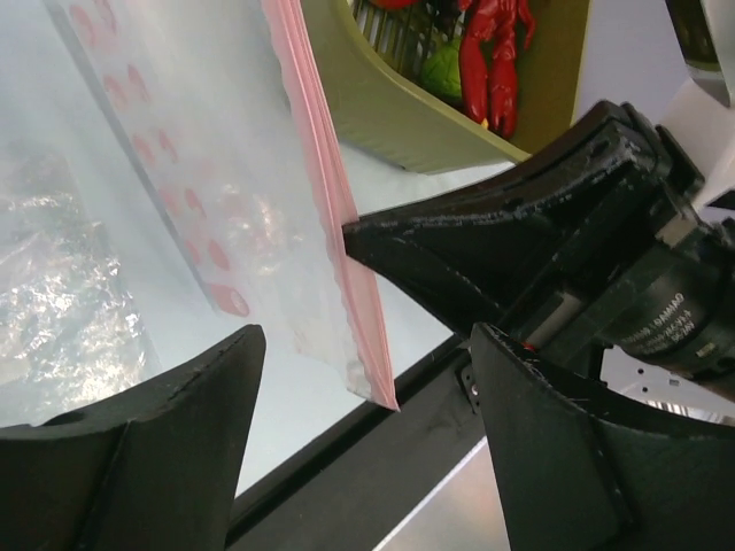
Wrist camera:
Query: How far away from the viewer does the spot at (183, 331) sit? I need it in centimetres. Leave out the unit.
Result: 38.6
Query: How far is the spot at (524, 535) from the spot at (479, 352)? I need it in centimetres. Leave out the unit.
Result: 5.4
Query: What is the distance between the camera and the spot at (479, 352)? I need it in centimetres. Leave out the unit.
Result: 14.0
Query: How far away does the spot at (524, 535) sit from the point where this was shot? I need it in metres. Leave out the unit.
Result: 0.097
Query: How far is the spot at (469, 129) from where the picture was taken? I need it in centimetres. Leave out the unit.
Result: 35.0
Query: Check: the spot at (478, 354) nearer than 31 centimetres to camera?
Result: Yes
